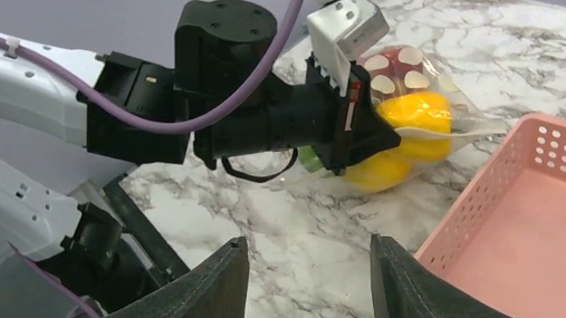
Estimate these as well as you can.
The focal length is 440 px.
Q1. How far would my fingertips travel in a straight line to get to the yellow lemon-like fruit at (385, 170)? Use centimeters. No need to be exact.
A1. 36 centimeters

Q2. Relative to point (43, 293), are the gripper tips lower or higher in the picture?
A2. higher

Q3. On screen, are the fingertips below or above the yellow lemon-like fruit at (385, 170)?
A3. below

